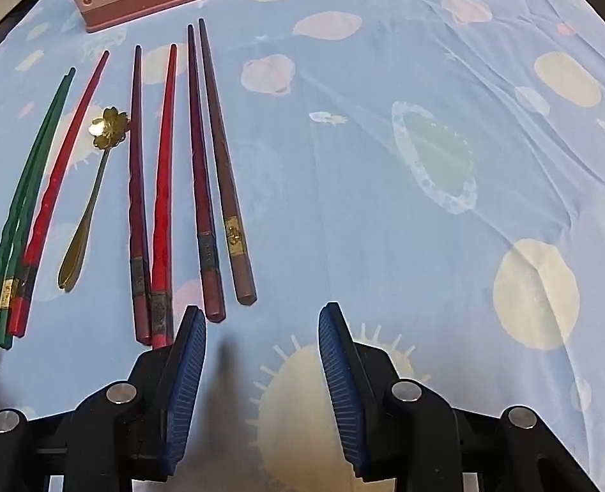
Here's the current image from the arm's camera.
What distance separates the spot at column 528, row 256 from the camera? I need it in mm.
151 millimeters
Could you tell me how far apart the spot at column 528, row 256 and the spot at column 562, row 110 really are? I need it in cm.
10.8 centimeters
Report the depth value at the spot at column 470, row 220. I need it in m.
0.163 meters
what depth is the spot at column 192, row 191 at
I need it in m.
0.191 meters
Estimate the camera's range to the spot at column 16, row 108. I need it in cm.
26.4 centimeters
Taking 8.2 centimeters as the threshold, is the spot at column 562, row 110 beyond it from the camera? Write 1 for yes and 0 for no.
1
